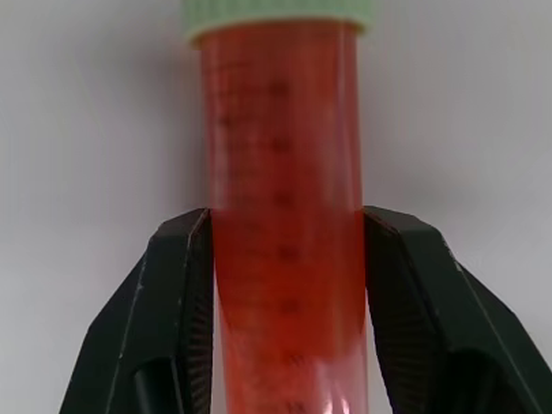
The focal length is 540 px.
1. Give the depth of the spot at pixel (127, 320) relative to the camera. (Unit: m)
Roughly 0.067m from the viewpoint.
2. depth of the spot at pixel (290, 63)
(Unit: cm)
Maybe 8.4cm.
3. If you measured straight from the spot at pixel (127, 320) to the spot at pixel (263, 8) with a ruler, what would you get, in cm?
Roughly 5.0cm in a straight line.
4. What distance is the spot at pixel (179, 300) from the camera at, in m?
The spot at pixel (179, 300) sits about 0.068m away.
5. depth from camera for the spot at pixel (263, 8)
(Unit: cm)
About 8.1cm from the camera.
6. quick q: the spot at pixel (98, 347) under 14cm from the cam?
Yep.
